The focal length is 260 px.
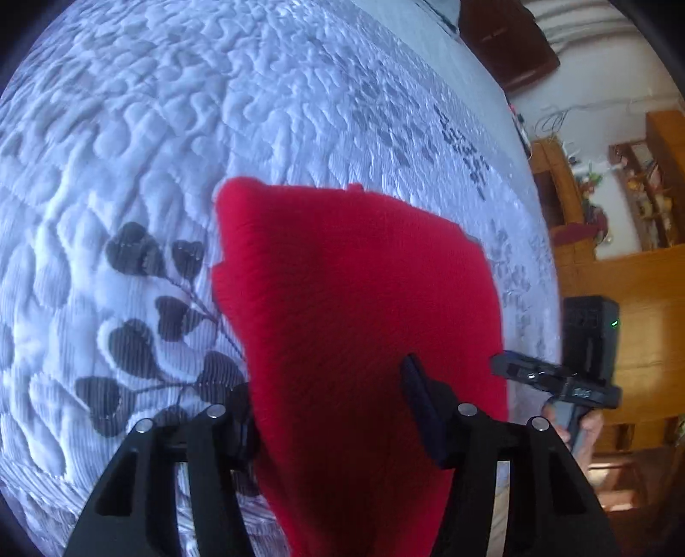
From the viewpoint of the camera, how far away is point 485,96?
0.650 m

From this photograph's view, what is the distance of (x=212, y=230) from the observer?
0.101 m

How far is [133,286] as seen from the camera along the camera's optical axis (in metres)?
0.074

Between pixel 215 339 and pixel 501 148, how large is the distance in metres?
0.806

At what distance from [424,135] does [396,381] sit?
12.03 inches

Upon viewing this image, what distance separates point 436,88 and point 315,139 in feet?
1.325

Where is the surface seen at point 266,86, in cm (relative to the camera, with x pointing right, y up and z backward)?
(-5.1, 13.8, -13.3)

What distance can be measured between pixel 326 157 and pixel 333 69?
0.125 metres

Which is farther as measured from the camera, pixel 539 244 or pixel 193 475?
pixel 539 244

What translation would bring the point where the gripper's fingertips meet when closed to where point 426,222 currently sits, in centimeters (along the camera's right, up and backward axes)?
(6.3, 8.5, -5.2)

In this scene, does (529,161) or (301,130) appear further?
(529,161)

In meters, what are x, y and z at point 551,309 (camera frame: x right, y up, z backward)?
(0.628, -0.054, -0.604)

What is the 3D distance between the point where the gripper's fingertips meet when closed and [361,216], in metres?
0.076

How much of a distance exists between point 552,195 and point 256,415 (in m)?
2.488

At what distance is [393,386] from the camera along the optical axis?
0.116 m

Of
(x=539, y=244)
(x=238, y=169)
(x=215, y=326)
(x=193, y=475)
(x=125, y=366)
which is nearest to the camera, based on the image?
(x=193, y=475)

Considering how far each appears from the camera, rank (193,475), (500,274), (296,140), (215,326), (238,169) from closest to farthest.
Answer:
(193,475), (215,326), (238,169), (296,140), (500,274)

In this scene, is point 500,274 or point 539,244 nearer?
point 500,274

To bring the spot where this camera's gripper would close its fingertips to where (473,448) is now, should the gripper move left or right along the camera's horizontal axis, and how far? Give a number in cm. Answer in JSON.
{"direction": "right", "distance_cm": 3.7}

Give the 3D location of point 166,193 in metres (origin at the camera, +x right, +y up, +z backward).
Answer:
(-0.074, 0.041, -0.087)

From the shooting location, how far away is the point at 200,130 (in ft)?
0.333

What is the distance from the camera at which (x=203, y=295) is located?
9.4cm

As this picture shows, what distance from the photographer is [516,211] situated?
1.610ft

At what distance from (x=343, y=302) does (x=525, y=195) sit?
788 mm

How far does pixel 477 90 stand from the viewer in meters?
0.591

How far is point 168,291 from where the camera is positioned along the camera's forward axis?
0.084 metres

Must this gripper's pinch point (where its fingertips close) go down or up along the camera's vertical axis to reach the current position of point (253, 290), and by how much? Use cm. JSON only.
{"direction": "up", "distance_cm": 3.5}
